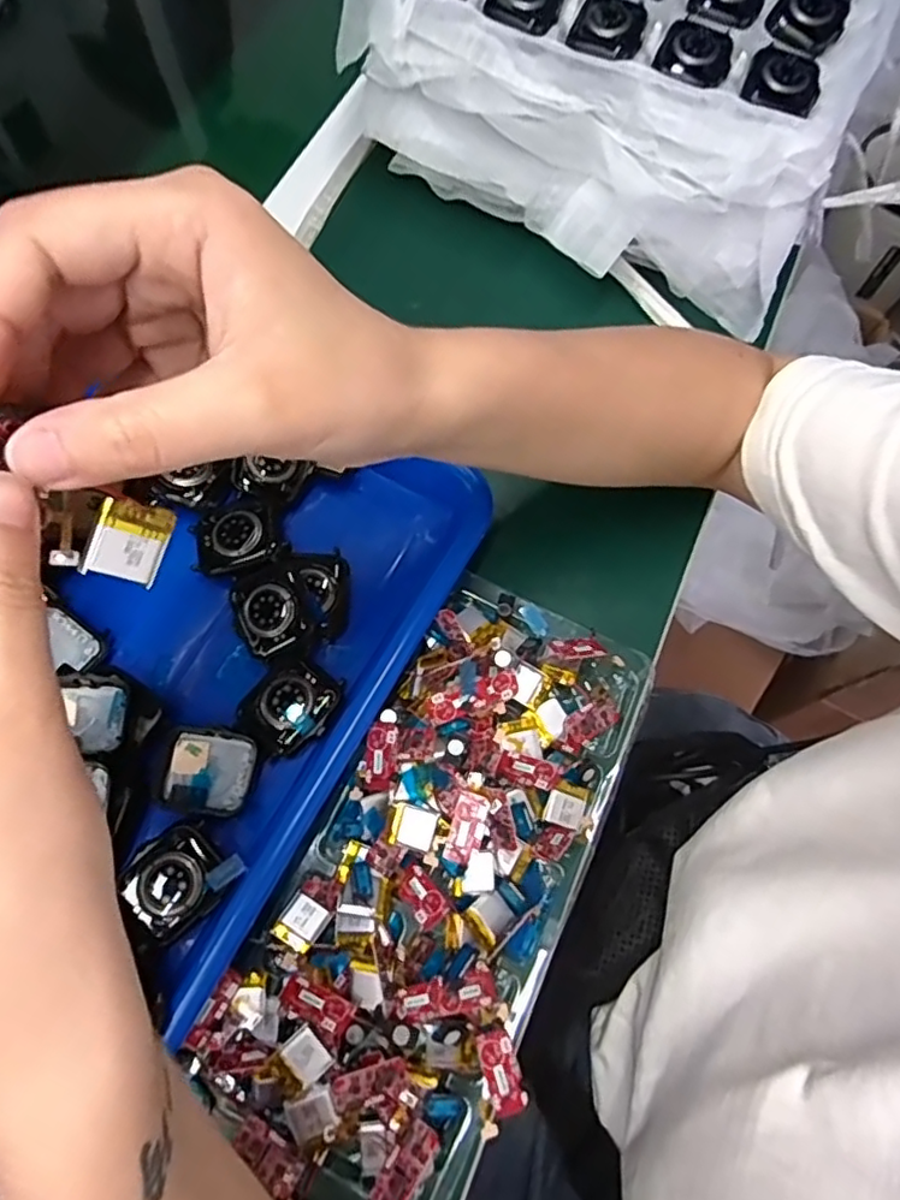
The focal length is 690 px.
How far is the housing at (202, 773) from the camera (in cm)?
31.0
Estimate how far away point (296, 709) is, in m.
0.32
